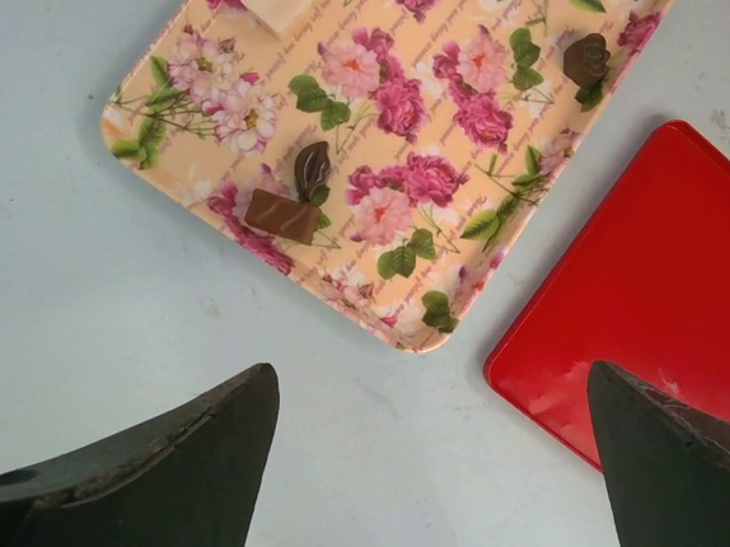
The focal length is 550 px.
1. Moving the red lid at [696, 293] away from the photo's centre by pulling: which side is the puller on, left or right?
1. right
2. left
1
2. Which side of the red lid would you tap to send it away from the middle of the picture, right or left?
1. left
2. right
1
